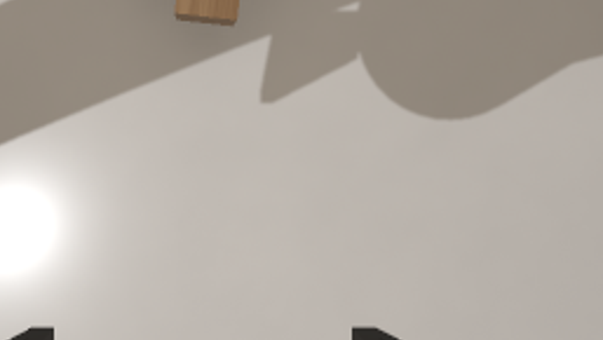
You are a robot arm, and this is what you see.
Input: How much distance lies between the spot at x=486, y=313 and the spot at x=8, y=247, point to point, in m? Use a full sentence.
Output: The actual distance between the spot at x=486, y=313 and the spot at x=8, y=247 is close to 0.237 m.
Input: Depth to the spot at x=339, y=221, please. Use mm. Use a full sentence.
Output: The depth of the spot at x=339, y=221 is 286 mm.
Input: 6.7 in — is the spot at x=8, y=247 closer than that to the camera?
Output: Nope
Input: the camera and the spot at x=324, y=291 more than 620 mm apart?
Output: Nope
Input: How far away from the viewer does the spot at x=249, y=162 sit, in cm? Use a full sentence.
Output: The spot at x=249, y=162 lies at roughly 27.4 cm from the camera.
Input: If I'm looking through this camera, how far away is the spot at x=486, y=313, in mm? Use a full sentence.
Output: Along the camera's viewing axis, the spot at x=486, y=313 is 307 mm out.
